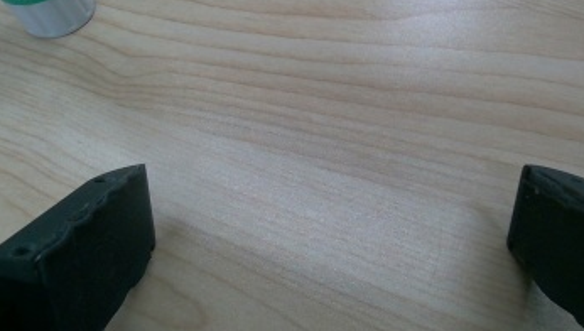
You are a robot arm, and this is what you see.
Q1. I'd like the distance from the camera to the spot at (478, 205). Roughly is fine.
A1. Roughly 10 cm from the viewpoint.

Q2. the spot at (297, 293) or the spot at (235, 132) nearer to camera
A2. The spot at (297, 293) is the nearer one.

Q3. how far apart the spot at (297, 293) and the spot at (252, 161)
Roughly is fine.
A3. It's about 4 cm.

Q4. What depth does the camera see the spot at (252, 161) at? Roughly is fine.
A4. 11 cm from the camera.

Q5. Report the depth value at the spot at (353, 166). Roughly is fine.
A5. 11 cm, roughly.

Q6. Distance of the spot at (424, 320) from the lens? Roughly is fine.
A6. 9 cm.

